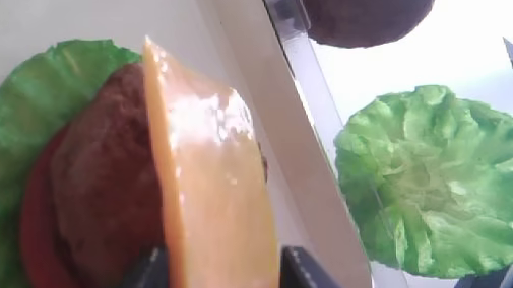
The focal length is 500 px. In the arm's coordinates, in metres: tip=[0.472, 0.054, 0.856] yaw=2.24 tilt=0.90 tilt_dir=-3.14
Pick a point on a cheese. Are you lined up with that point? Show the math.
Cheese: at (205, 195)
Where the gripper would land, going straight down: (225, 266)
Error right in the image ~ -0.009 m
Error up in the image ~ 0.016 m
Image right, in the arm's axes = (cos(yaw), sin(yaw)) = (cos(2.24), sin(2.24)) = (-0.620, 0.784)
Image up, in the arm's axes = (-sin(yaw), cos(yaw)) = (-0.784, -0.620)
Move = error right * image right + error up * image up = -0.009 * (-0.620, 0.784) + 0.016 * (-0.784, -0.620) = (-0.007, -0.017) m
Goal = tip + move = (0.472, 0.054) + (-0.007, -0.017) = (0.465, 0.037) m
Distance to move = sqrt((-0.007)**2 + (-0.017)**2) = 0.018 m
Lined up (within 0.02 m)? 0.018 < 0.02, so yes
